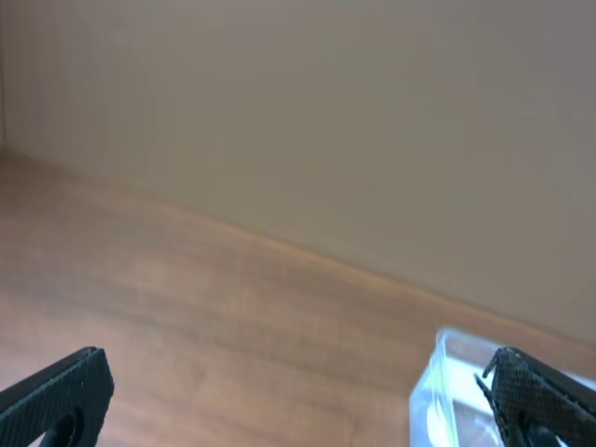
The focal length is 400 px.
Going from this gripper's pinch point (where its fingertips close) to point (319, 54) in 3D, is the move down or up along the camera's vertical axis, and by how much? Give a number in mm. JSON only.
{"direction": "up", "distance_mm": 254}

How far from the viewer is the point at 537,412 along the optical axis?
0.252 ft

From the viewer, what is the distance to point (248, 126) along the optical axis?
59.1cm

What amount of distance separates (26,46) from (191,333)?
1.650 feet

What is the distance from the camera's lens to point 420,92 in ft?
1.704

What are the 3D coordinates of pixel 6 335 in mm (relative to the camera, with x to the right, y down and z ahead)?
(-292, 113, 403)

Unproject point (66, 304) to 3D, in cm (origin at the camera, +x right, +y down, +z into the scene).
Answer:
(-26.1, 9.2, 45.5)

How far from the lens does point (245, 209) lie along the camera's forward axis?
2.164 feet

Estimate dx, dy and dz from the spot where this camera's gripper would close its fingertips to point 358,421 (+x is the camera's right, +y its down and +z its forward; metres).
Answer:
(0.063, 0.174, 0.326)

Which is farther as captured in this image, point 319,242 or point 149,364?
point 319,242

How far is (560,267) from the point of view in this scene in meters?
0.599

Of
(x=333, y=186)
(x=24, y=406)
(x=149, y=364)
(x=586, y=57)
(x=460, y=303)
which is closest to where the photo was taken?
(x=24, y=406)

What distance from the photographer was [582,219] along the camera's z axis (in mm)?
557

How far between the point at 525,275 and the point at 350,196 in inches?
11.76

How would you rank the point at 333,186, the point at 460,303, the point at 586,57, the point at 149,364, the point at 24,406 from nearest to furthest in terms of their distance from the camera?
the point at 24,406
the point at 149,364
the point at 586,57
the point at 333,186
the point at 460,303

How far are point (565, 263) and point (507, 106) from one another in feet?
0.868

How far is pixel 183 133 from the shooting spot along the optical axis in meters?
0.618

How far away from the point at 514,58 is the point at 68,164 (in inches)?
27.27

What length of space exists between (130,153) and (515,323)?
2.232 ft

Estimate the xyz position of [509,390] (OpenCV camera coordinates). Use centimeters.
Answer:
(4.6, 3.7, 8.7)

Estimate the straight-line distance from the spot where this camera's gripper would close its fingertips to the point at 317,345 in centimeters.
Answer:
42.0

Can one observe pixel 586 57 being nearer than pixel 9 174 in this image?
Yes

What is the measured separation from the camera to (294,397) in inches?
16.82

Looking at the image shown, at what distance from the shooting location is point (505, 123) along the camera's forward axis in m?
0.517

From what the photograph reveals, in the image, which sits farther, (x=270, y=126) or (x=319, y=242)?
(x=319, y=242)

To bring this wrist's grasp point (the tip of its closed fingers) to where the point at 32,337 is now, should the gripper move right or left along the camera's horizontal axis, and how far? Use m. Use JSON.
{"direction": "left", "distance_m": 0.270}

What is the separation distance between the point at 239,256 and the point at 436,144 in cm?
32.6
